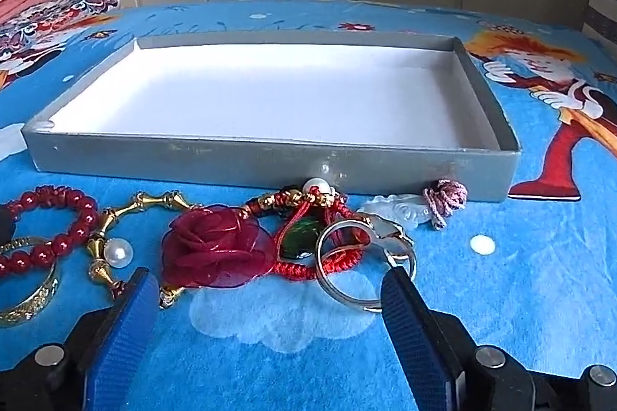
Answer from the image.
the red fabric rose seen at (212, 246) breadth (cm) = 4.6
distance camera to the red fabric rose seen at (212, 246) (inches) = 5.8
